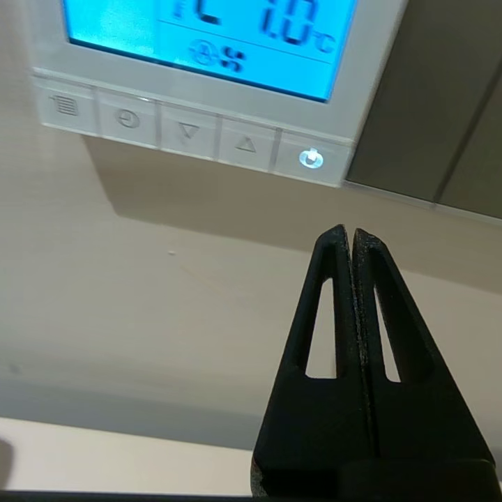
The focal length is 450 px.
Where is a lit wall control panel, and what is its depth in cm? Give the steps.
Pixel: (374, 68)
Endpoints: (35, 93), (374, 93)
Span in pixels = 374 - 35 = 339 px
Actual span ≈ 8.7 cm
Distance from the camera = focal length · actual span / span in pixels = 450 · 8.7 / 339 = 11.5 cm
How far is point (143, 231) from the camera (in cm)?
17.2
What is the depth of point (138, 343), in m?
0.227
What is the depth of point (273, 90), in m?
0.114
